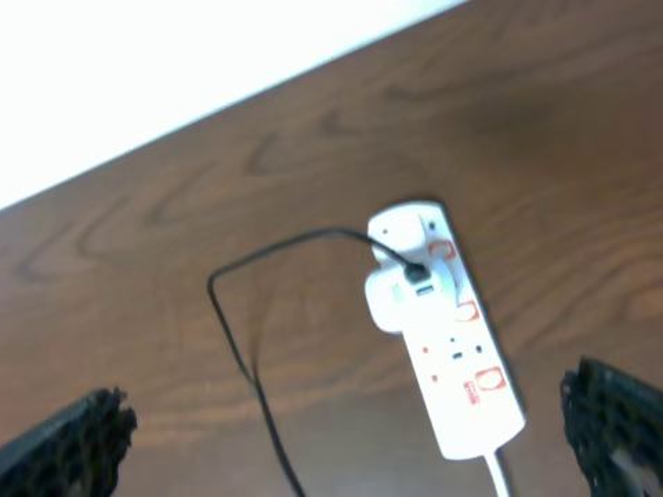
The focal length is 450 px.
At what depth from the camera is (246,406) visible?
41.6 centimetres

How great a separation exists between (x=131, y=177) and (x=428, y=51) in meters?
0.372

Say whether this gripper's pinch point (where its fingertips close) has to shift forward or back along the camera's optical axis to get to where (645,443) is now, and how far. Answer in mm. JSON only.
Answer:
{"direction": "back", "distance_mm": 23}

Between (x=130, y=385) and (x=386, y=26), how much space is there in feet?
1.538

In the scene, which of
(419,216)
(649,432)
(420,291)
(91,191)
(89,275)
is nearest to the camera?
(649,432)

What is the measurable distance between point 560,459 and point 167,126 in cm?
51.6

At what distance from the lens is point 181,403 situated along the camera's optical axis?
0.436 metres

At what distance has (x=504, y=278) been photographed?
0.383 meters

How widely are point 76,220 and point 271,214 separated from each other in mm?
264

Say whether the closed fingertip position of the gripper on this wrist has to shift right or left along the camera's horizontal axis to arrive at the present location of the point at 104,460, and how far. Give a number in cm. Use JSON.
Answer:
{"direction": "left", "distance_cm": 4.4}

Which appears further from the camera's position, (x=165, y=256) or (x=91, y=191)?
(x=91, y=191)

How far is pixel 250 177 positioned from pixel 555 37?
33.7 centimetres

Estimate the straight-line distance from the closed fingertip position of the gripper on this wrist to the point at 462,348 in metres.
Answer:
0.283

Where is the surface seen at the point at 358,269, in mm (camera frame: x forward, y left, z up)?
(423, -25, -20)

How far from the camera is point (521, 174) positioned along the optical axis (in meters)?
0.405

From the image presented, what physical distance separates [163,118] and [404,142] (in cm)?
28.2

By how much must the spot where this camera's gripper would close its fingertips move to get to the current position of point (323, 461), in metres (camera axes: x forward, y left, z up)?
(0.287, 0.006, -0.147)

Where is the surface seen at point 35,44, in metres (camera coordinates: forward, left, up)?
(0.401, 0.269, 0.185)

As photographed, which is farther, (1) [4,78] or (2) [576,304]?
(1) [4,78]

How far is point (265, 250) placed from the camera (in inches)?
17.97

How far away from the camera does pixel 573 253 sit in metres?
0.372

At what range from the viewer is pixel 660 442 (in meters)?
0.069

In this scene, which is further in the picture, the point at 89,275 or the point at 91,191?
the point at 91,191

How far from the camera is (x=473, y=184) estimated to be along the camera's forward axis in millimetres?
414

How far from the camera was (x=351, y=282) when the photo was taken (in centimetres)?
42.1

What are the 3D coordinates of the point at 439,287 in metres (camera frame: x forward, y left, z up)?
(0.343, -0.083, -0.030)

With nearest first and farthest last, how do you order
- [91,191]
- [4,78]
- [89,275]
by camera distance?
[4,78], [89,275], [91,191]
